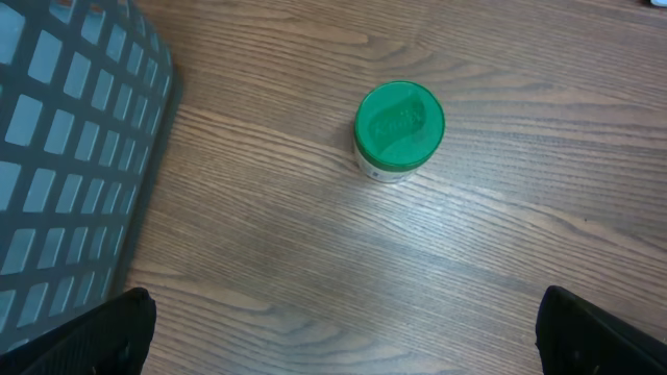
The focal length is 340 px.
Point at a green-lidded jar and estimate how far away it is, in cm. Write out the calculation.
Location: (399, 124)
Endpoints: (354, 131), (444, 131)
Span in the image = 444 - 354 = 90 px
Physical span: about 6.4 cm
Distance = focal length * physical span / span in the image = 340 * 6.4 / 90 = 24.2 cm
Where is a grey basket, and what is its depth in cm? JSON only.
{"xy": [89, 95], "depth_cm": 21.5}
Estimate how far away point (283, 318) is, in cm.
31.7
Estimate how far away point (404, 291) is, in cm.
31.2
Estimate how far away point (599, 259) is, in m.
0.303
